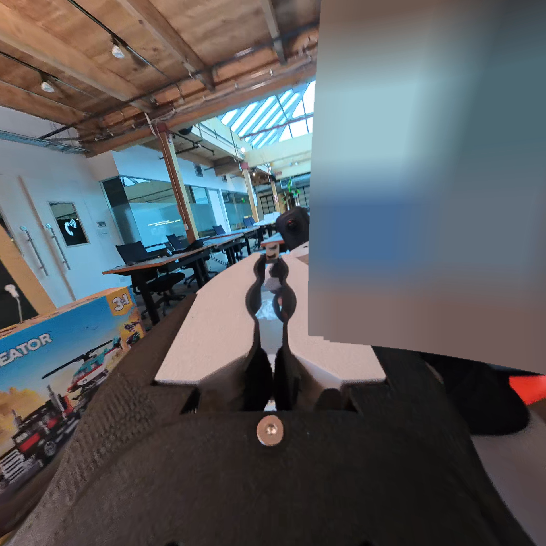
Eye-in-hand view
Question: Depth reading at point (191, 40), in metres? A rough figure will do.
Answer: 3.1 m

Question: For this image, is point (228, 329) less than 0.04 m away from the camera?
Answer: no

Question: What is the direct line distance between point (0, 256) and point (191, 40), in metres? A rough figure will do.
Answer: 4.2 m

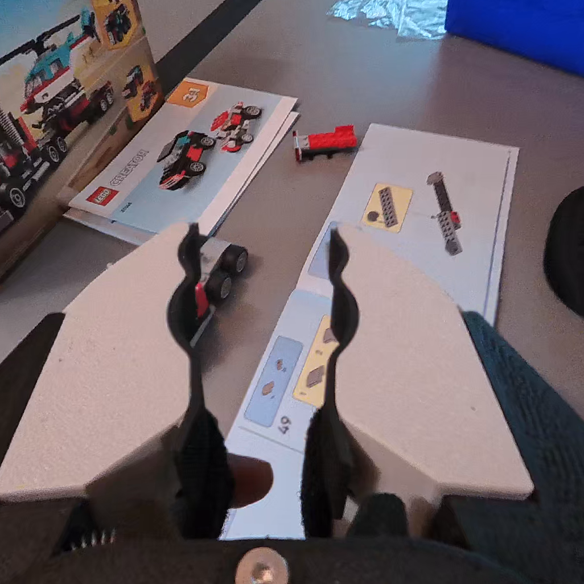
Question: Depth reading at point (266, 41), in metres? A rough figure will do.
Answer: 0.5 m

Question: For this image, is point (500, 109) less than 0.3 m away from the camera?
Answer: no

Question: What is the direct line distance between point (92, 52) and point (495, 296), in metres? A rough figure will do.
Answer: 0.3 m

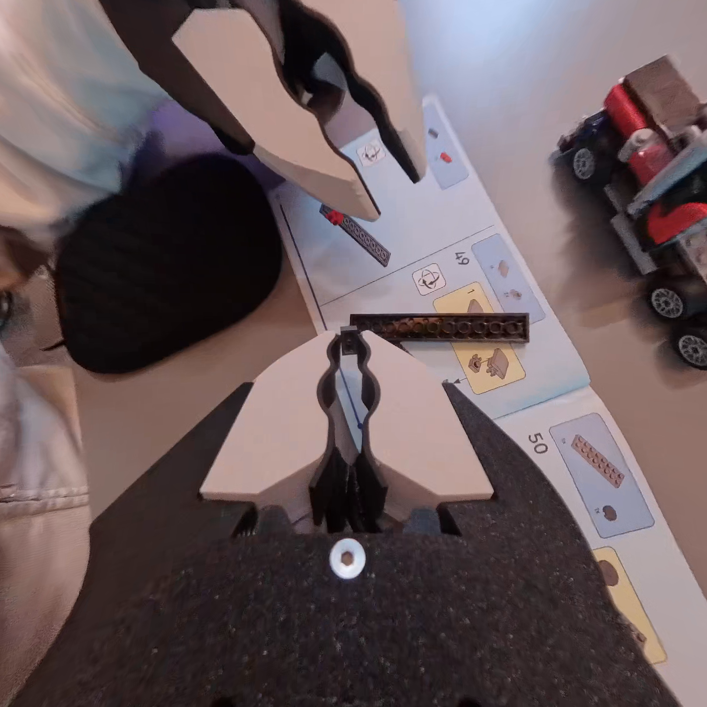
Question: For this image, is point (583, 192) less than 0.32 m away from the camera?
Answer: yes

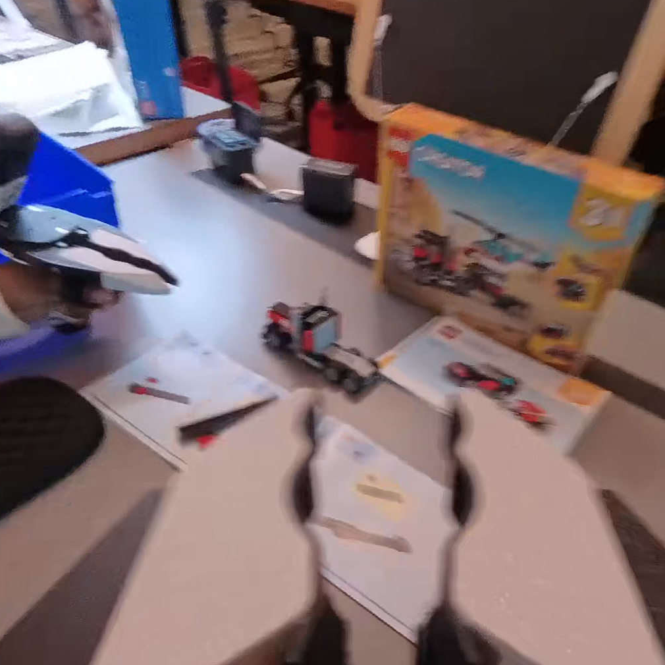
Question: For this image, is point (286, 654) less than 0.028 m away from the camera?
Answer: no

